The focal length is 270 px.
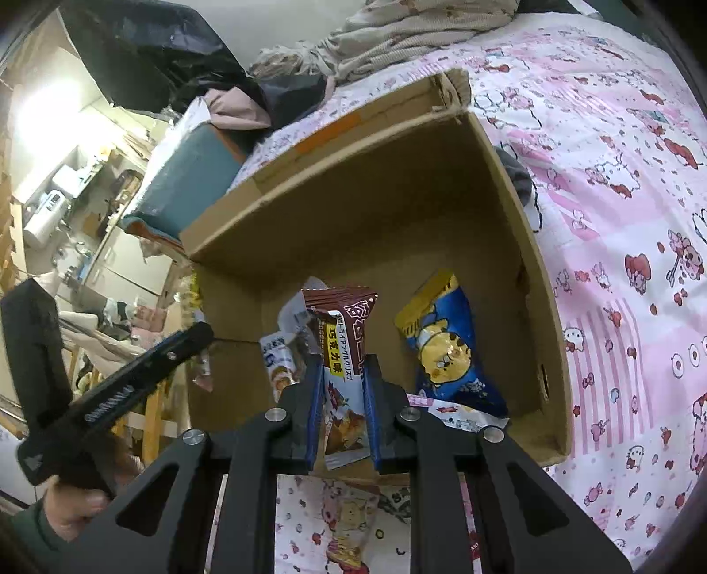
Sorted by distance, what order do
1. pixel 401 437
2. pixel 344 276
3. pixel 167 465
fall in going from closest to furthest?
pixel 167 465 → pixel 401 437 → pixel 344 276

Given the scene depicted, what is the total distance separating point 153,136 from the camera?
218.2 centimetres

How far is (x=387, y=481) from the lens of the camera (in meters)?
0.111

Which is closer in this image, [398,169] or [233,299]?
[398,169]

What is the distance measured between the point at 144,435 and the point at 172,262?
1.863 metres

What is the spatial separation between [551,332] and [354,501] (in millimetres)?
204

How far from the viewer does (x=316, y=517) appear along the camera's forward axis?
189mm

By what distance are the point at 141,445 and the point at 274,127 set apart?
1889 mm

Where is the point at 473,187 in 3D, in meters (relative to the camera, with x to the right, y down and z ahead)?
(0.093, -0.077, 0.187)

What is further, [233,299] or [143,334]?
[143,334]

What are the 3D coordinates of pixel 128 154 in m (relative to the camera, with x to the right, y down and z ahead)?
(-2.425, -1.477, 1.932)

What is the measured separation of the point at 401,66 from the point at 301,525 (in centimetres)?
93.2

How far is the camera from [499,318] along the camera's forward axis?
0.181m

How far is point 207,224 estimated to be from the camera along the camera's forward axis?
11.03 inches

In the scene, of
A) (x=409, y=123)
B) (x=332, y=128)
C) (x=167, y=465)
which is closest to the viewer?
(x=167, y=465)

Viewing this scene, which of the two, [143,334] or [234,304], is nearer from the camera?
[234,304]

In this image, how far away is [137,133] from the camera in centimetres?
198.6

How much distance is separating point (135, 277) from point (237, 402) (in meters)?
2.593

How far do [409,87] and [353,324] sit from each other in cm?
29.1

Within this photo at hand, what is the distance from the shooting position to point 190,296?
17.5 centimetres

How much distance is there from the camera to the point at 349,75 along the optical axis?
27.30 inches

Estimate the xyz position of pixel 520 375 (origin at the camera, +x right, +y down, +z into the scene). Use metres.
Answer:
(0.119, 0.061, 0.160)

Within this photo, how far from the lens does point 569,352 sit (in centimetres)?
14.9
